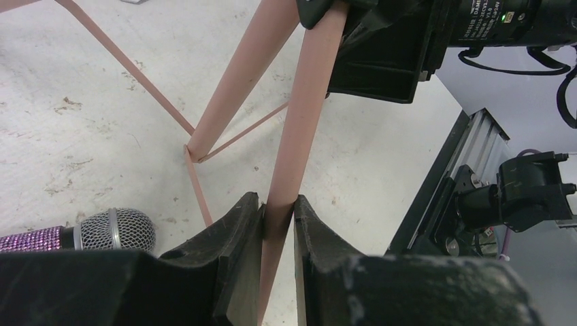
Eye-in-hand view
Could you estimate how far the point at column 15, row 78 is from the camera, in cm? About 25.3cm.
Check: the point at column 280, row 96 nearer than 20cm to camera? No.
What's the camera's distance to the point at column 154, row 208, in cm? About 27.0cm.
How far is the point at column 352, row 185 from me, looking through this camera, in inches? About 15.6in.
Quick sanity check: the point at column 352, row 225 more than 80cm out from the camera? No.
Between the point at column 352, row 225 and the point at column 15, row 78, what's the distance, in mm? About 372mm.
